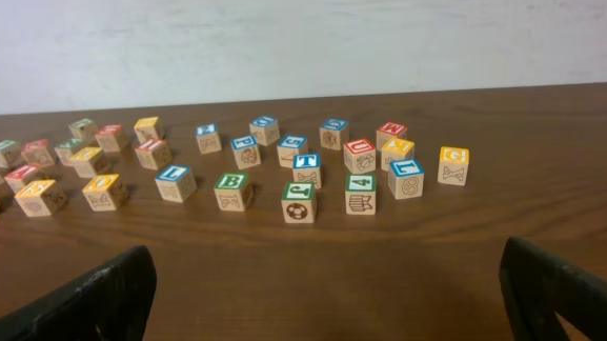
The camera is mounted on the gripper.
If the block at x=299, y=202 is dragged toward the yellow-faced cube at x=40, y=198, which side of the block at x=299, y=202 leads, right or left?
left
For someone being photographed and looking back at this camera, is the yellow-faced cube at x=40, y=198 on their left or right?
right
